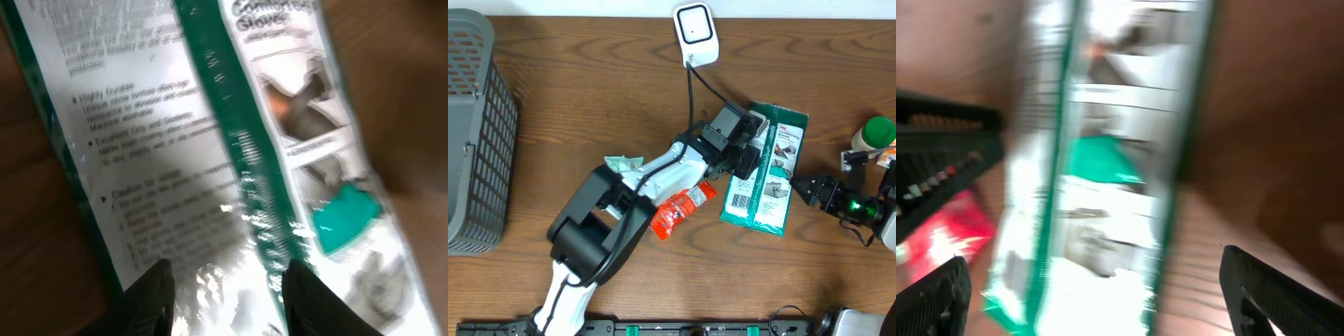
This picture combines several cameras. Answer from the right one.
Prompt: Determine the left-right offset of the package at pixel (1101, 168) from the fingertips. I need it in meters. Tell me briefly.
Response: For the package at pixel (1101, 168): 0.006 m right.

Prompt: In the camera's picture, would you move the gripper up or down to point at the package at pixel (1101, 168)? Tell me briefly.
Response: Needs to go up.

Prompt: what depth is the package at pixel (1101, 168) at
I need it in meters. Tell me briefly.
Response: 0.144 m, roughly.

